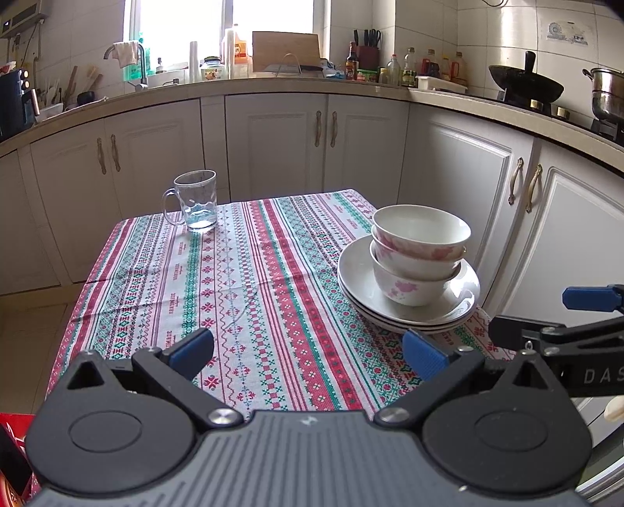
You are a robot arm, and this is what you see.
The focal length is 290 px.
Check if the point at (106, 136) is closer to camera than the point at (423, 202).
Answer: Yes.
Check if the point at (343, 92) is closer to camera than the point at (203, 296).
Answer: No.
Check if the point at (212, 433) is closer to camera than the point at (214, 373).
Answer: Yes.
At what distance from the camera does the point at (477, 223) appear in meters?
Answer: 0.848
